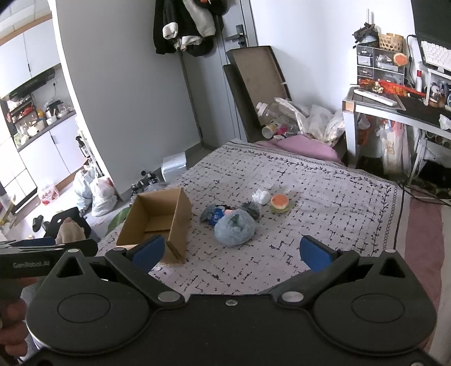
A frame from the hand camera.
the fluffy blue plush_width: 9.5 centimetres
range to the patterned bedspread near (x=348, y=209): 50.5 centimetres
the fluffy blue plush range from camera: 46.5 centimetres
